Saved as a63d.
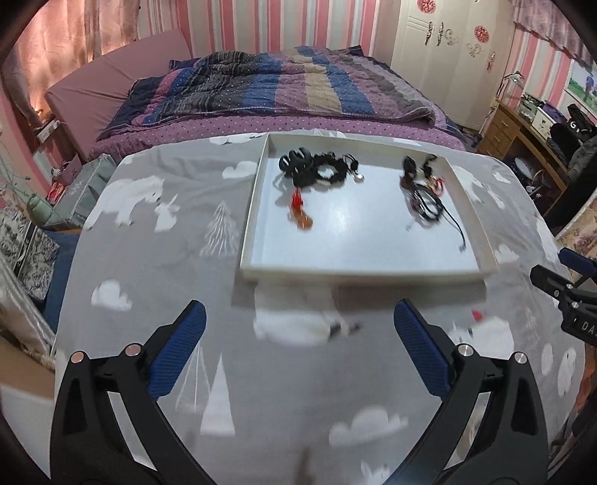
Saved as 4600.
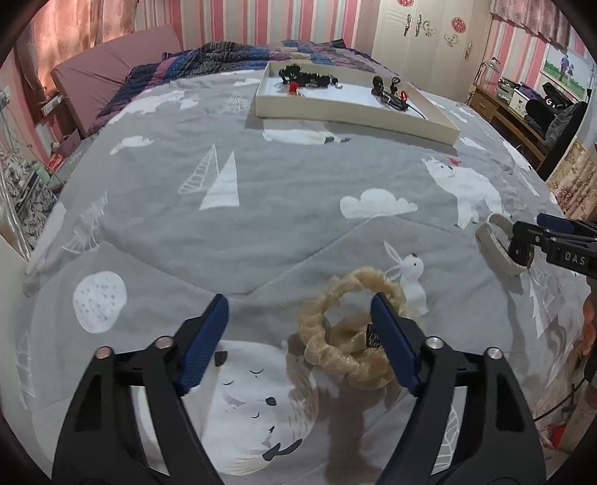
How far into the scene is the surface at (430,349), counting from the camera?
6.3cm
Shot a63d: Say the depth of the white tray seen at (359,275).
21.7cm
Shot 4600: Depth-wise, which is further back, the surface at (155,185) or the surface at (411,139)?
The surface at (411,139)
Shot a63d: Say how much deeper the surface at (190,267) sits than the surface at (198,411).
8.6cm
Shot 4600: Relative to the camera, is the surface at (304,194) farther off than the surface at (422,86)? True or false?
False
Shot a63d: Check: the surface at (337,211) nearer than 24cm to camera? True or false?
False
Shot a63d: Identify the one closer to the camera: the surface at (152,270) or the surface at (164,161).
The surface at (152,270)
